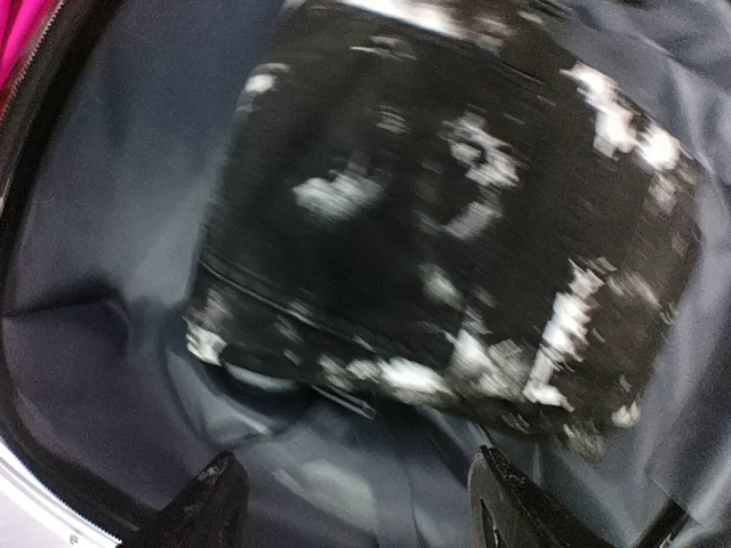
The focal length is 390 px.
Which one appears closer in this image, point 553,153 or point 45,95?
point 45,95

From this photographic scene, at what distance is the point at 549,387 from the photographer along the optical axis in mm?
188

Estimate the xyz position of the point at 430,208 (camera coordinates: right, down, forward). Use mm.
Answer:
(33, -30, 175)

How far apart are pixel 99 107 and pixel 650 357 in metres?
0.33

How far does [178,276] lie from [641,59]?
339 mm

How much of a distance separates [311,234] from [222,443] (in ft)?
0.39

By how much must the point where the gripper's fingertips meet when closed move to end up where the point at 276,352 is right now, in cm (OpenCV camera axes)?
(-3.6, -1.7, 7.5)

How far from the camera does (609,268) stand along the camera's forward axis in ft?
0.60

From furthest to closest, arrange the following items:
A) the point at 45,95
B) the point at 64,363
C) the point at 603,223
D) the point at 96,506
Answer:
the point at 603,223, the point at 64,363, the point at 96,506, the point at 45,95

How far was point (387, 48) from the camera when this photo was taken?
0.518 feet

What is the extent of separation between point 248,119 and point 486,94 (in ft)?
0.37

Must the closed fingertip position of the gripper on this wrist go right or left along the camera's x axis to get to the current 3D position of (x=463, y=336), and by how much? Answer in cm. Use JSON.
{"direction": "right", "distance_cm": 5.1}

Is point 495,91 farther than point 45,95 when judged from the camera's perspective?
Yes

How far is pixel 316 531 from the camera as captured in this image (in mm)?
170

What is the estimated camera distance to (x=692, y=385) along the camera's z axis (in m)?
0.20

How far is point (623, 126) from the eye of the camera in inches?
6.81

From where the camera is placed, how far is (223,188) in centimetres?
16.0

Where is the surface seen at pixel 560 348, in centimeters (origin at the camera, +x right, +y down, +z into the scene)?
(10.7, 3.9, 18.7)

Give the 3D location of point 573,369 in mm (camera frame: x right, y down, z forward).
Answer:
(118, 51, 188)

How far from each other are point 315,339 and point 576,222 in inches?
5.63

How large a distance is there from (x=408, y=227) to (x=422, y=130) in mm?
45

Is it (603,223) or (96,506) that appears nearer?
(96,506)

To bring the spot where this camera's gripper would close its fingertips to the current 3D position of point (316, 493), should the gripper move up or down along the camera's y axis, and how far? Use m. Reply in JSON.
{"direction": "down", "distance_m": 0.060}

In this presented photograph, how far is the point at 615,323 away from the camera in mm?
187

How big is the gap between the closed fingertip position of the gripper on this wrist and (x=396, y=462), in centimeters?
11.5

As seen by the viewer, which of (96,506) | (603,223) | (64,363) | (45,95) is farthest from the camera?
(603,223)

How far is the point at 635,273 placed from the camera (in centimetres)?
18.5
